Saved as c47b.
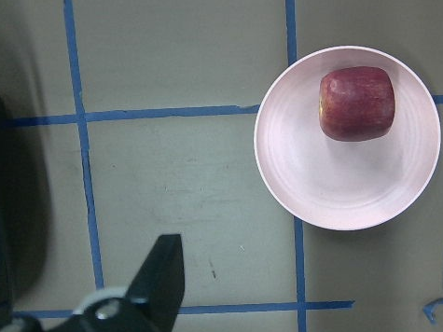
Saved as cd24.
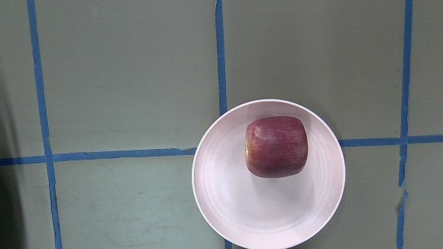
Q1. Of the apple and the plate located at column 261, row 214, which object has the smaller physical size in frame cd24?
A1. The apple.

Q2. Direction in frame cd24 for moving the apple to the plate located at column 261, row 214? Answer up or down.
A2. Down.

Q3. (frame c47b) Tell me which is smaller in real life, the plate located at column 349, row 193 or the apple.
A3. The apple.

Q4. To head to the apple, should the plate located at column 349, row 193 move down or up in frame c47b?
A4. Up.

